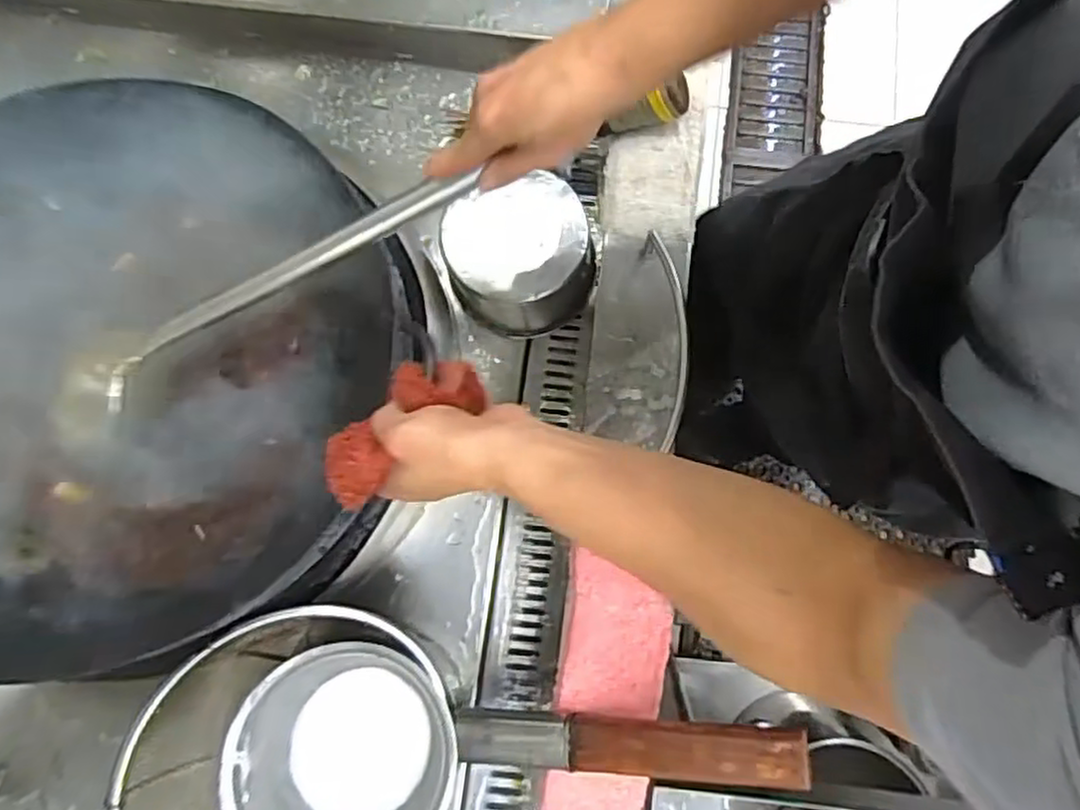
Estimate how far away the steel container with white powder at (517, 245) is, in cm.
69.0
